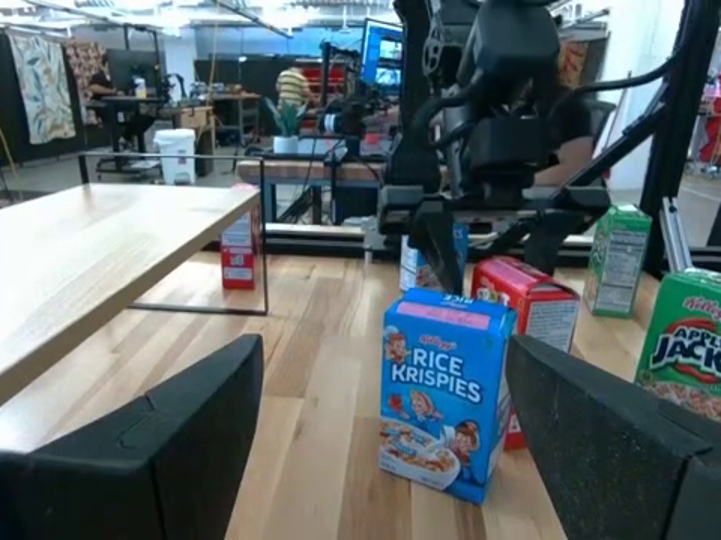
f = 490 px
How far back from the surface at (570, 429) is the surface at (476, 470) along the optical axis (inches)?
8.7

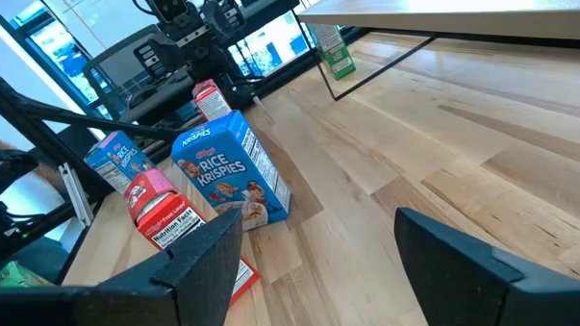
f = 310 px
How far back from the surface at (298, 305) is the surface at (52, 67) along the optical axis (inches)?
102.6

